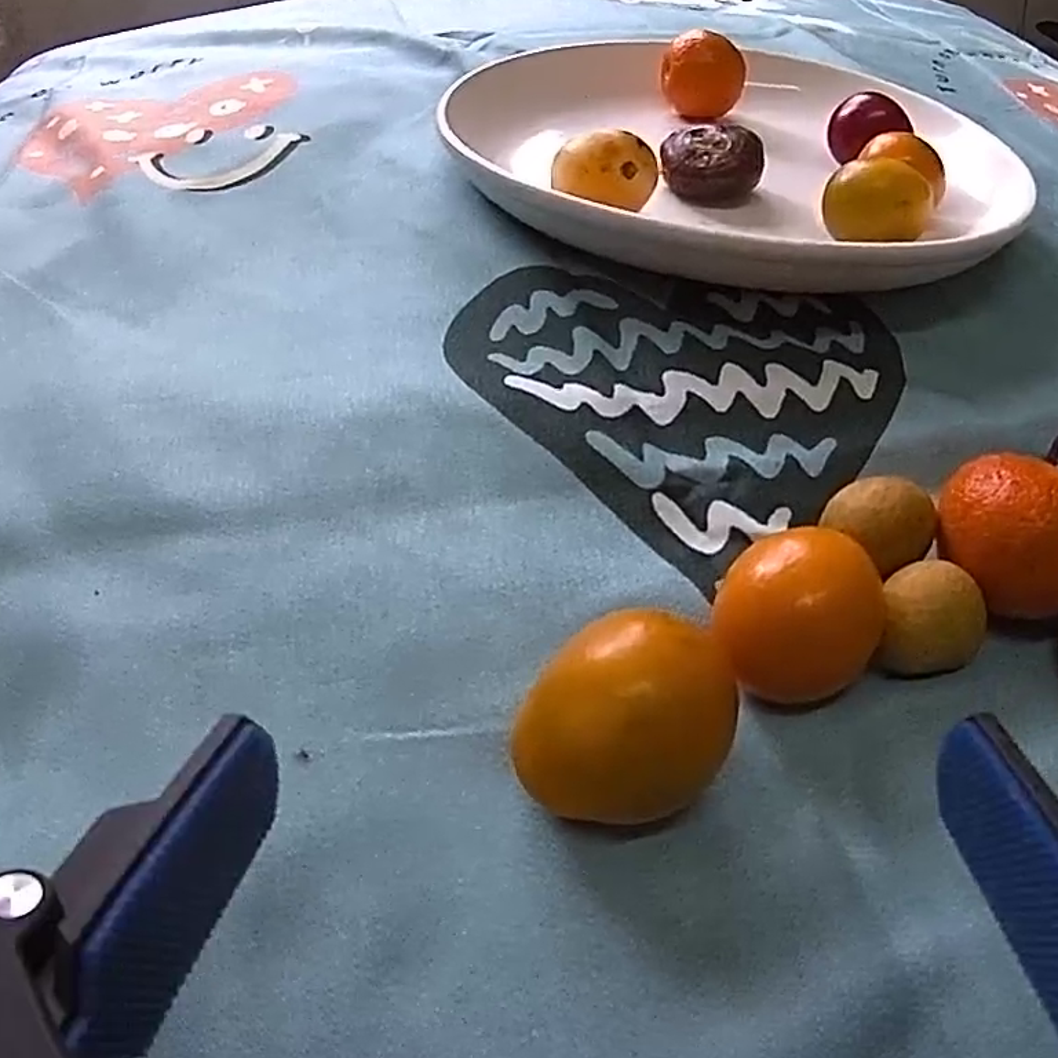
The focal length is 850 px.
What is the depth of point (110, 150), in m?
0.331
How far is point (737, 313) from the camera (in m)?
0.276
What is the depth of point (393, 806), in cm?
14.9
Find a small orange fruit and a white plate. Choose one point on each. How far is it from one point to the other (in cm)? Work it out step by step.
Small orange fruit: pixel (799, 617), depth ≈ 16.0 cm
White plate: pixel (502, 120), depth ≈ 35.4 cm
Offset across the image ≈ 20.6 cm
Depth offset = 35.4 − 16.0 = 19.4 cm
Distance = √(offset across the image² + depth offset²) = √(20.6² + 19.4²) = 28.3 cm
